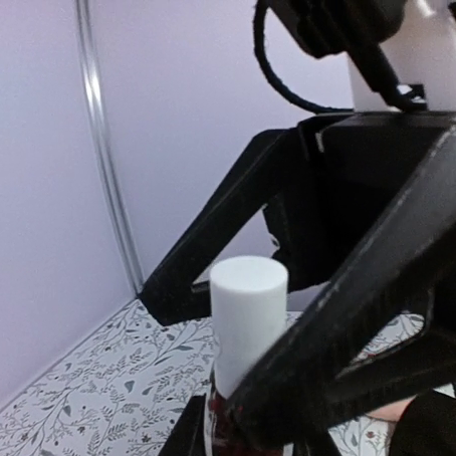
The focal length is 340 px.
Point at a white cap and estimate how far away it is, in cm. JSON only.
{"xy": [247, 283], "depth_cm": 6.3}
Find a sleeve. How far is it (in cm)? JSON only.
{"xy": [442, 439], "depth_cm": 28.3}
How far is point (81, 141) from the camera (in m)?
0.72
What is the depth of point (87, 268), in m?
0.73
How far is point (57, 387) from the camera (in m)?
0.52
